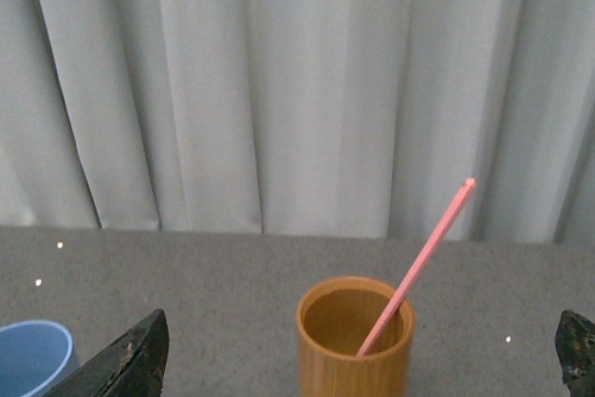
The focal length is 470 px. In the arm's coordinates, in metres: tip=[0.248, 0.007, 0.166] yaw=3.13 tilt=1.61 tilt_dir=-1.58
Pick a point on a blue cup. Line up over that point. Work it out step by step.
Blue cup: at (6, 370)
Spot straight below the gripper: below the picture
Gap right in the picture ≈ -0.244 m
Gap up in the picture ≈ 0.175 m
Picture right, in the arm's axes = (cos(yaw), sin(yaw)) = (cos(3.13), sin(3.13)) = (-1.000, 0.012)
Picture up, in the arm's axes = (-sin(yaw), cos(yaw)) = (-0.012, -1.000)
Move = gap right · picture right + gap up · picture up = -0.244 · (-1.000, 0.012) + 0.175 · (-0.012, -1.000) = (0.242, -0.178) m
Target = tip + move = (0.248, 0.007) + (0.242, -0.178) = (0.490, -0.171) m
Distance to move = √(0.242² + (-0.178)²) = 0.300 m
Already lined up (within 0.02 m)? 0.300 ≥ 0.02, so no
